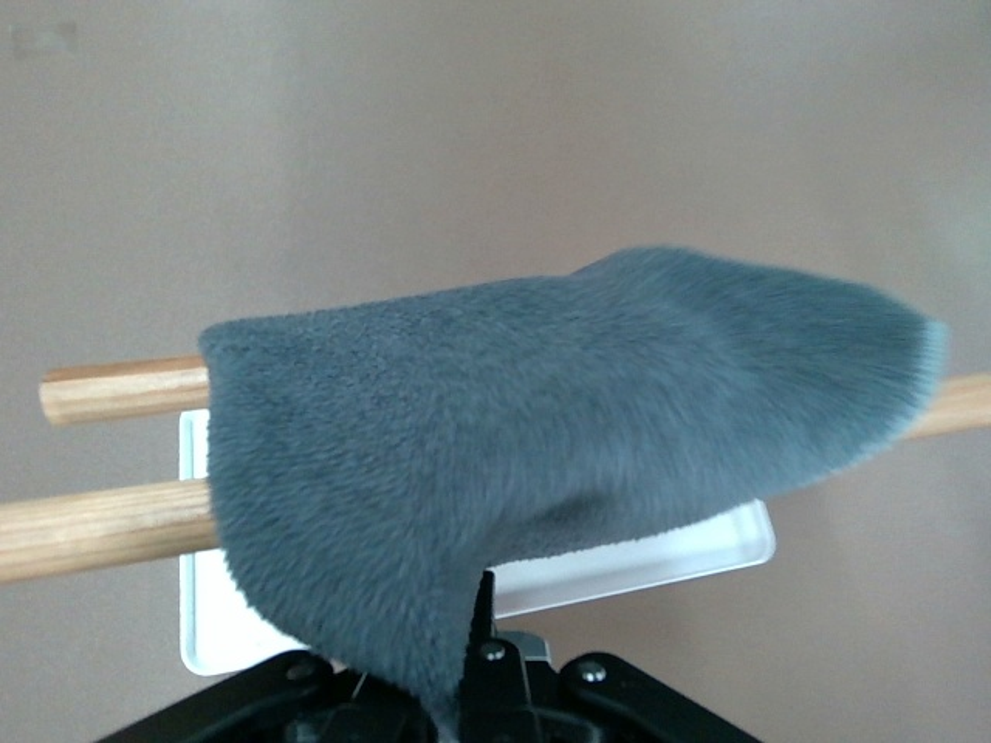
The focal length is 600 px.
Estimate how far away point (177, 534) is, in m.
0.111
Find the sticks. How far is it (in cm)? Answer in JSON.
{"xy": [109, 528], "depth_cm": 10.9}
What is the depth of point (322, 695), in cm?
10.5
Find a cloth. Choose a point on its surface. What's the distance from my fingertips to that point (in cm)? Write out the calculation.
Where the fingertips would meet: pixel (462, 605), depth ≈ 16.4 cm
Cloth: pixel (527, 435), depth ≈ 12.2 cm
Forward = object depth - fingertip depth = 12.2 - 16.4 = -4.2 cm
Right of the fingertips ≈ 1.6 cm
Down from the fingertips ≈ -5.1 cm
Total distance = sqrt(forward^2 + right^2 + down^2) = sqrt((-4.2)^2 + 1.6^2 + (-5.1)^2) = 6.8 cm
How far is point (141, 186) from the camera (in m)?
0.280
